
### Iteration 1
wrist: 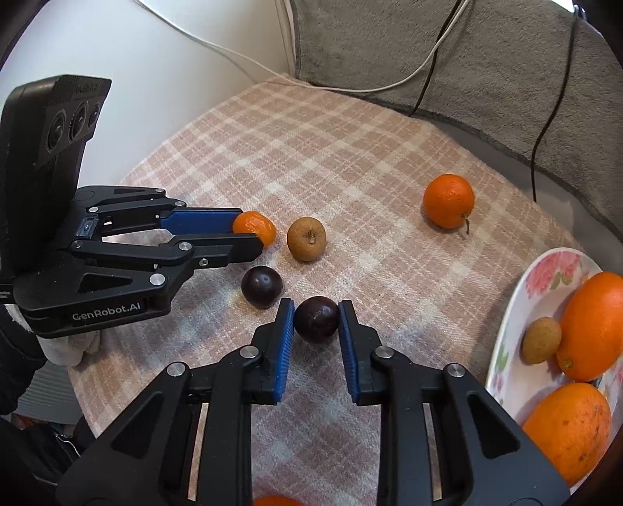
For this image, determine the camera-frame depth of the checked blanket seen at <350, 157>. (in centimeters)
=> 19.7cm
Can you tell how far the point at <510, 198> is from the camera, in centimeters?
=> 15.8cm
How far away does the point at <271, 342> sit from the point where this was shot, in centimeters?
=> 8.6cm
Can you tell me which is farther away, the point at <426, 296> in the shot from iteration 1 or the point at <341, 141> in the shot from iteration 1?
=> the point at <341, 141> in the shot from iteration 1
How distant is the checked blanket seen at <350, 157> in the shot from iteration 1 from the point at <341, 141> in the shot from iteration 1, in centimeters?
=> 2.4cm

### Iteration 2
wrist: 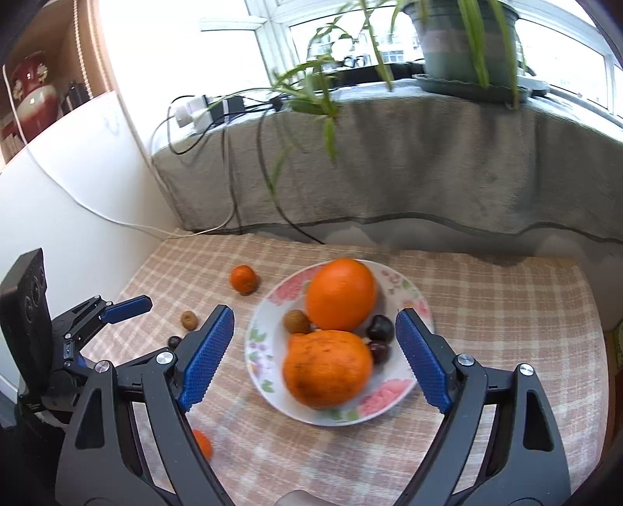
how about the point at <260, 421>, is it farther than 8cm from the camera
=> yes
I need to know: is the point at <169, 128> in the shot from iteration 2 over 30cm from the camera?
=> yes

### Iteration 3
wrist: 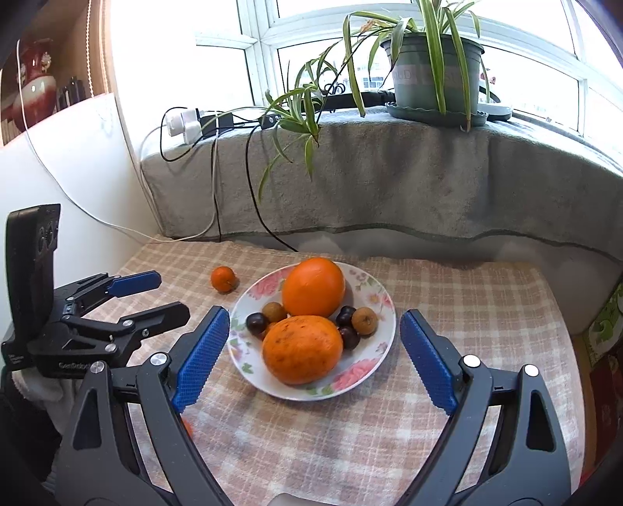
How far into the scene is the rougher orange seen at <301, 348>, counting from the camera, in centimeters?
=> 17.3cm

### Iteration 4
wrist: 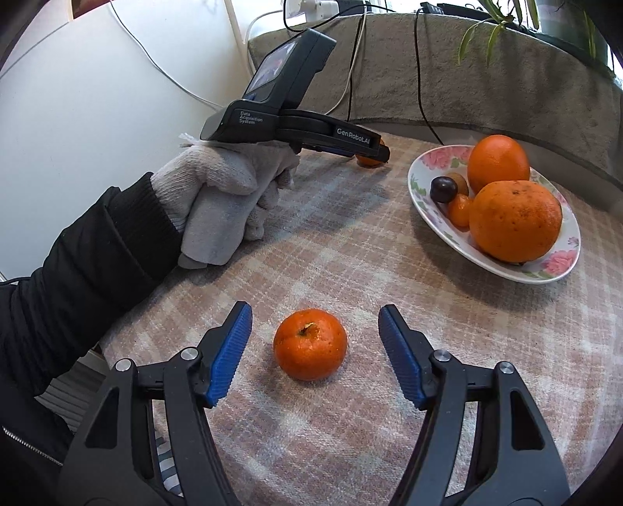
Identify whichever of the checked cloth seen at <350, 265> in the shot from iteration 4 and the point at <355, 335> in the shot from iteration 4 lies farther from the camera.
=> the checked cloth seen at <350, 265> in the shot from iteration 4
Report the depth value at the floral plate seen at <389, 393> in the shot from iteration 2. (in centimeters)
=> 15.6cm
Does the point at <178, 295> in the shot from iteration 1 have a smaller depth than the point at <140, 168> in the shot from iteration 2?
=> yes
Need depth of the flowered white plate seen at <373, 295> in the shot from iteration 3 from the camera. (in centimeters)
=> 26.0cm
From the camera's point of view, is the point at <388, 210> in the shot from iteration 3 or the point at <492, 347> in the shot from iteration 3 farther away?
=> the point at <388, 210> in the shot from iteration 3
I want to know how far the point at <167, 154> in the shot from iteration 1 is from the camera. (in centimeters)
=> 24.6cm
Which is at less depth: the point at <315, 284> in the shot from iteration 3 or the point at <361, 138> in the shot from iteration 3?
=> the point at <315, 284> in the shot from iteration 3
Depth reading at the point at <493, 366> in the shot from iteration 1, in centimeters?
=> 7.6cm
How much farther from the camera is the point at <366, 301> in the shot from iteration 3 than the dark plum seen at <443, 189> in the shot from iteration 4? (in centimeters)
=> 9.3cm
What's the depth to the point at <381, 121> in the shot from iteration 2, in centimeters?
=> 22.5cm
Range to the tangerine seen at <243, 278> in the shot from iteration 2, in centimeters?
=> 30.4cm
